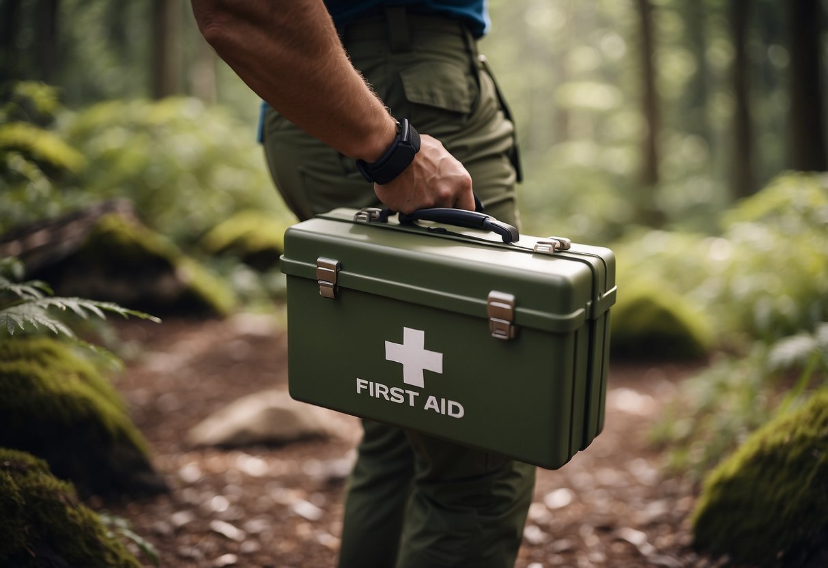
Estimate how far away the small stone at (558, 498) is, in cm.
299.0
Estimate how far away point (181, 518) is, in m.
2.578
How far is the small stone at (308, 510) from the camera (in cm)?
280.9
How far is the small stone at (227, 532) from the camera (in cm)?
253.5
